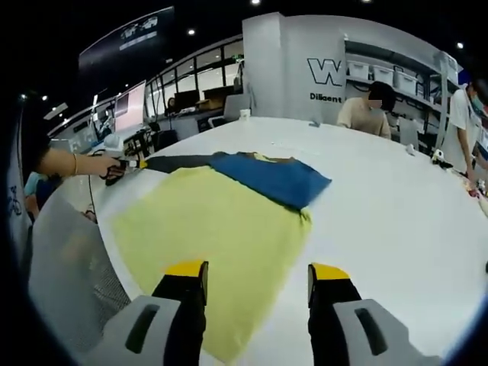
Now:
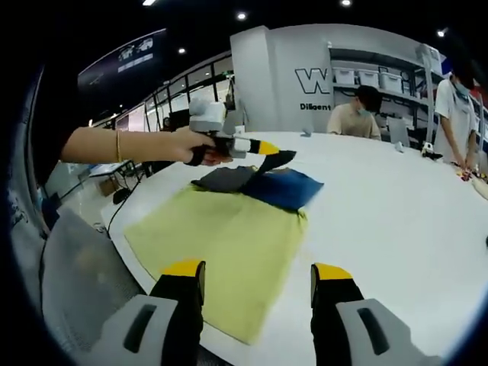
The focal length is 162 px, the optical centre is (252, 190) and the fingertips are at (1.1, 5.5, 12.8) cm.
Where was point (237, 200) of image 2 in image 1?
[236, 190]
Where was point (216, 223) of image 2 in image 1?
[212, 215]
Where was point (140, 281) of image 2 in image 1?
[118, 273]
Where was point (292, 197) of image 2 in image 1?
[295, 192]
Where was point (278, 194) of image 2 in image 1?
[281, 188]
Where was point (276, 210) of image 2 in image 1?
[277, 206]
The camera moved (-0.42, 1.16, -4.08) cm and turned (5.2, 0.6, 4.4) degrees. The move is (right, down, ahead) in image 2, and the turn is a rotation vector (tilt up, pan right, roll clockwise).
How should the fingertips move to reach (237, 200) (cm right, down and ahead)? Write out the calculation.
Same point in image 1: (236, 190)
Lens distortion: small
Without the rotation = (236, 190) rotated by (-5.2, -0.6, -4.4) degrees = (235, 206)
Shift in y = 206 - 200 = 6 px, too small to triangulate
Depth by eye ≈ 38.0 cm
Right of the camera ≈ -3.4 cm
Down from the camera ≈ 2.2 cm
Offset = (right, down, depth) - fingertips = (-3.4, 2.2, 38.0) - (1.1, 5.5, 12.8) = (-4.5, -3.3, 25.2) cm
Between the fingers? no
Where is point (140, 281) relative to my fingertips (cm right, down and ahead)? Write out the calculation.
Same point in image 1: (118, 273)
Lens distortion: too large to triangulate
Depth by eye ≈ 19.3 cm
Right of the camera ≈ -18.9 cm
Down from the camera ≈ 15.5 cm
Offset = (right, down, depth) - fingertips = (-18.9, 15.5, 19.3) - (1.1, 5.5, 12.8) = (-20.0, 10.0, 6.5) cm
Between the fingers? no
